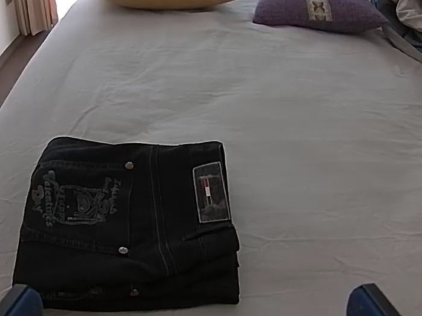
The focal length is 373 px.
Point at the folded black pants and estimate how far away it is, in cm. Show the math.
Position in the image: (129, 223)
Edge pixels: (22, 222), (235, 229)
Apparent span = √((235 − 22)² + (229 − 222)²) = 213 px
Actual span ≈ 22.7 cm
Distance = focal length × actual span / apparent span = 373 × 22.7 / 213 = 39.8 cm
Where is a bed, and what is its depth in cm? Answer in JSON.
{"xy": [314, 136], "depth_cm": 59.2}
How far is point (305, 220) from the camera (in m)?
0.454
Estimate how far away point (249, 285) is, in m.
0.382
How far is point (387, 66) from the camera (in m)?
0.872
